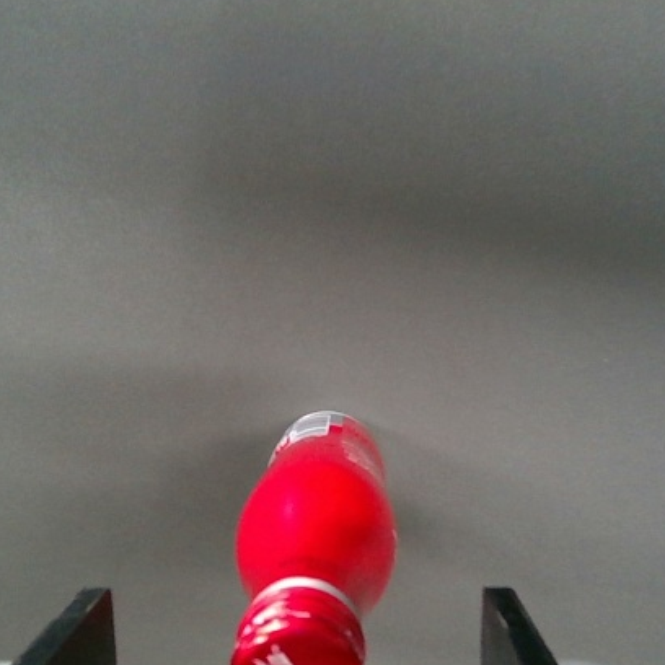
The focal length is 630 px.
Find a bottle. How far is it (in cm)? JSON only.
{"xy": [317, 522], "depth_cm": 17.3}
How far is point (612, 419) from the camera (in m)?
0.298
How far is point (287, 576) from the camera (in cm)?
15.5
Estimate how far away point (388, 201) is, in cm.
28.8
